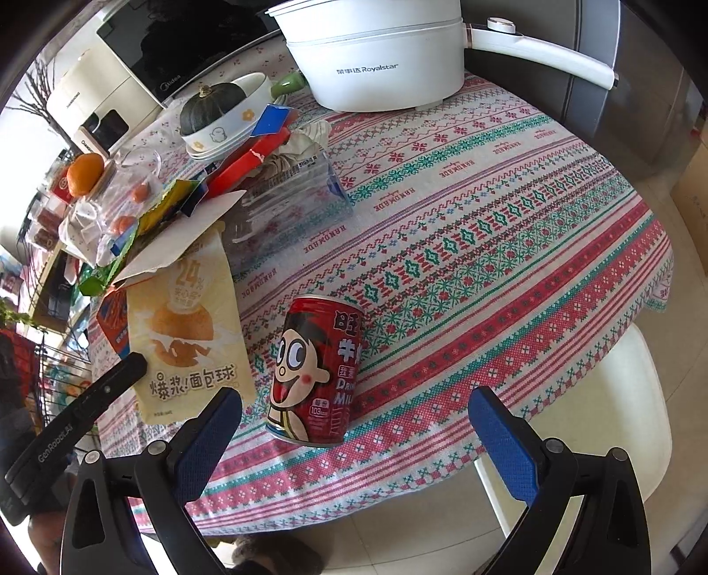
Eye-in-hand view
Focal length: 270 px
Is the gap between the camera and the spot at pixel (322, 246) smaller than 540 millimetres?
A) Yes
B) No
A
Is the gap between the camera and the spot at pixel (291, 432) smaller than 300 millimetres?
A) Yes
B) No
A
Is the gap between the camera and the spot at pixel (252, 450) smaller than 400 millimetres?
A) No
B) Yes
B
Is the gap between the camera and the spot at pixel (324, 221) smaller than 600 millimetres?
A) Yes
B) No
A
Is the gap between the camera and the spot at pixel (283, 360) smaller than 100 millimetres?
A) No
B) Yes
A
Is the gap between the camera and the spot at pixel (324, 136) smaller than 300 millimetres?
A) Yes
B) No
A
